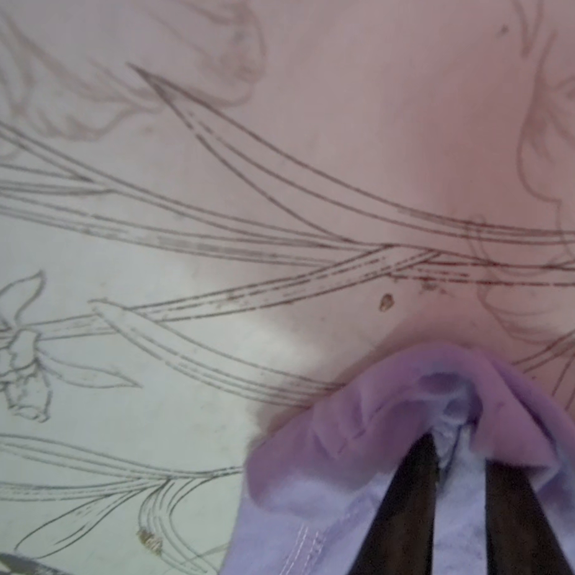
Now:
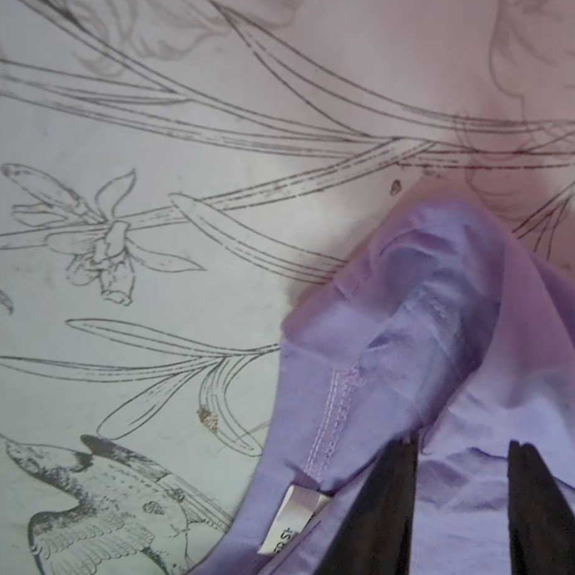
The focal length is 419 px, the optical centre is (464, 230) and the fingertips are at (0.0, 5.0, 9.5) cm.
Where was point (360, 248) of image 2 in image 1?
[344, 379]
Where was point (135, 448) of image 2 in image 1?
[63, 567]
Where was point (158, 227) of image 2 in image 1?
[77, 338]
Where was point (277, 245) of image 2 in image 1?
[232, 363]
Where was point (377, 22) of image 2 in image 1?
[366, 103]
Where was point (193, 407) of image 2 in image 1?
[132, 529]
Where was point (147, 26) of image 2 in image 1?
[49, 98]
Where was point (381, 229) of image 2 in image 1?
[375, 367]
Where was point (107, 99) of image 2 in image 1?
out of view
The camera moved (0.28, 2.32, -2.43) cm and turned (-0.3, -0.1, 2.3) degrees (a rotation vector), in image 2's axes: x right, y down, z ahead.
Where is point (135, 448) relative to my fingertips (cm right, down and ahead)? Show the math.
Match in image 1: (63, 567)
Lens distortion: small
Corrected for the turn = (63, 567) rotated by (0.3, 0.1, -2.3) degrees = (80, 579)
Parallax in y = 579 - 448 = 131 px
Pixels from centre = 579 - 230 = 349 px
Depth = (focal length * move down - pixels from centre * move ahead) / parallax = (419 * 2.32 - 349 * (-2.43)) / 131 = (972.08 - (-848.07)) / 131 = 1820.15 / 131 = 13.9 cm
Right of the camera ≈ -10.9 cm
Down from the camera ≈ 6.8 cm
From the fingertips = (right, down, depth) - fingertips = (-10.9, 6.8, 13.9) - (0.0, 5.0, 9.5) = (-10.9, 1.8, 4.4) cm
Would the fingertips close on that exact spot? no
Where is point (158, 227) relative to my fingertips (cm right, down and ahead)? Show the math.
Match in image 1: (77, 338)
Lens distortion: small
Corrected for the turn = (77, 338) rotated by (0.3, 0.1, -2.3) degrees = (83, 351)
Parallax in y = 351 - 227 = 124 px
Pixels from centre = 351 - 230 = 121 px
Depth = (focal length * move down - pixels from centre * move ahead) / parallax = (419 * 2.32 - 121 * (-2.43)) / 124 = (972.08 - (-294.03)) / 124 = 1266.11 / 124 = 10.2 cm
Right of the camera = (x - centre x) * depth / focal length = (158 - 464) * 10.2 / 419 = -7.4 cm
Down from the camera = (y - centre y) * depth / focal length = (227 - 230) * 10.2 / 419 = -0.1 cm
From the fingertips = (right, down, depth) - fingertips = (-7.4, -0.1, 10.2) - (0.0, 5.0, 9.5) = (-7.4, -5.1, 0.7) cm
Would the fingertips close on that exact spot? no
